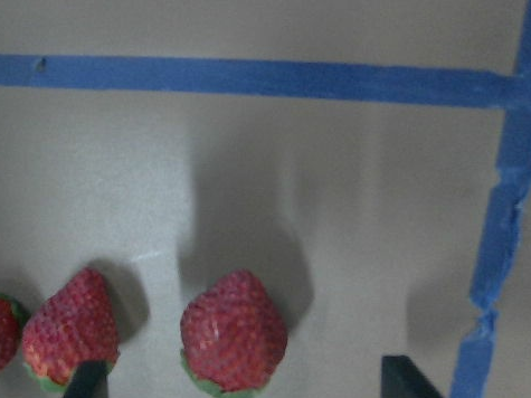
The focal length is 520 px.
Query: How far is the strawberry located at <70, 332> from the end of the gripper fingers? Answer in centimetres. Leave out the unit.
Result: 5.5
